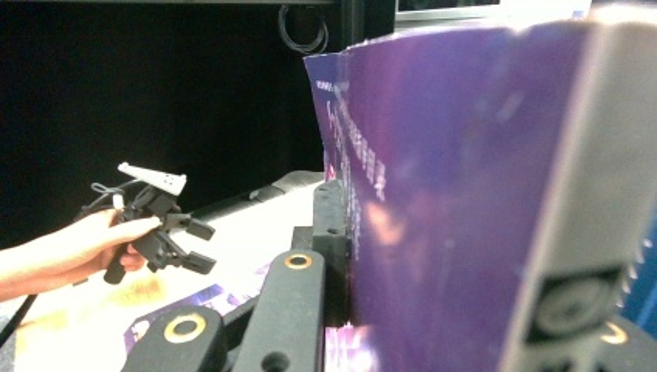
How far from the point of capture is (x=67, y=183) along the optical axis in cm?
121.8

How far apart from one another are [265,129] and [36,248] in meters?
1.373

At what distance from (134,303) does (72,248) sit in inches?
4.58

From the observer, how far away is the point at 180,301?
0.455m

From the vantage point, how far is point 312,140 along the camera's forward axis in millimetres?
1836

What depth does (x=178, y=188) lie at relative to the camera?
43.9 cm

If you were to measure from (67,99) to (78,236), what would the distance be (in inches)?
38.93

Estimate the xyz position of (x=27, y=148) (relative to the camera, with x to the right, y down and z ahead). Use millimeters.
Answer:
(-986, -124, 1097)

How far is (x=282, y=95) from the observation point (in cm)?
168.3

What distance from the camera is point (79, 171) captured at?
4.031 ft

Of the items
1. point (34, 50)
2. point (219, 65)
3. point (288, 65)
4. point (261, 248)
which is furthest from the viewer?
point (288, 65)

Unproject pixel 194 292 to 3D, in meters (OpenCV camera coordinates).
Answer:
(-0.186, 0.149, 0.471)

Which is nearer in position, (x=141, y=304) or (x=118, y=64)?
(x=141, y=304)

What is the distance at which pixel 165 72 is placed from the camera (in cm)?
128.7

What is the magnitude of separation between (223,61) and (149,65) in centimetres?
29.5

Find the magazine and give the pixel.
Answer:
[448,179]

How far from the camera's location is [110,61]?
115.7 centimetres

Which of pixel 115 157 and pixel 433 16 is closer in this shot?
pixel 115 157
